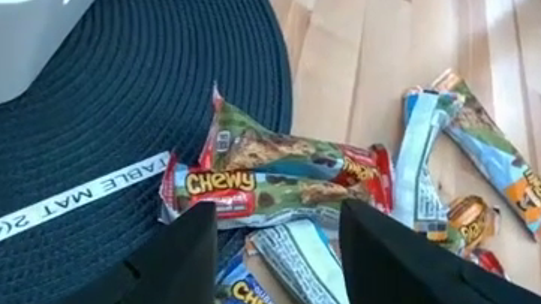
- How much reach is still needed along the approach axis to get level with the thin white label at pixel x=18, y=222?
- approx. 8.4cm
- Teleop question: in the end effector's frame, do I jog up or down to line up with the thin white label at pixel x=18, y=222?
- down
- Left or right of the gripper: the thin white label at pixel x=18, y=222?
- left
